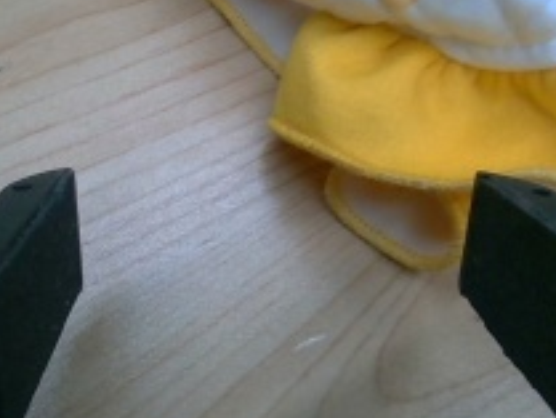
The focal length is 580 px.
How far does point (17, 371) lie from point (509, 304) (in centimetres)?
6.8

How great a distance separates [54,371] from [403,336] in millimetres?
67

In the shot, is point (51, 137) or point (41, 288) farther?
point (51, 137)

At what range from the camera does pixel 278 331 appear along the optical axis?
114 mm

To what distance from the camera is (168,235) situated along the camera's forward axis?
4.69 inches

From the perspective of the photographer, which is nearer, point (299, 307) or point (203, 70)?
point (299, 307)

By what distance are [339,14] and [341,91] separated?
0.018 meters

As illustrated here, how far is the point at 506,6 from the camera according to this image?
106 millimetres

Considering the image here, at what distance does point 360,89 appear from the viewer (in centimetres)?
11.4

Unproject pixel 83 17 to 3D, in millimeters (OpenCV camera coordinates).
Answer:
(-50, -49, 141)

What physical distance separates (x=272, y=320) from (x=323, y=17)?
0.064 m

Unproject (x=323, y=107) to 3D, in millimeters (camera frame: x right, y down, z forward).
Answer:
(8, -20, 113)

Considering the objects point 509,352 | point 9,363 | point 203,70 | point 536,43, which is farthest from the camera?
point 203,70

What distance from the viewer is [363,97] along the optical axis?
0.113 m

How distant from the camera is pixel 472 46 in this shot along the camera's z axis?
115 millimetres

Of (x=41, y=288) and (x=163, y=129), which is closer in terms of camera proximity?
(x=41, y=288)

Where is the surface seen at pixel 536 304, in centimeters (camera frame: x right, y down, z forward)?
(3.4, 1.3, 8.2)

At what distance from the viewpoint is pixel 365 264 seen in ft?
0.405

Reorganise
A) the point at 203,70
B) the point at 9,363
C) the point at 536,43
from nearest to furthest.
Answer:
the point at 9,363 → the point at 536,43 → the point at 203,70

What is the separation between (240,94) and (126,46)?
0.032m

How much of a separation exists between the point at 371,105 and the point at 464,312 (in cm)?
4.6

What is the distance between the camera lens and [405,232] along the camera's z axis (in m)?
0.124

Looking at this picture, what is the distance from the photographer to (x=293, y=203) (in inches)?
4.99
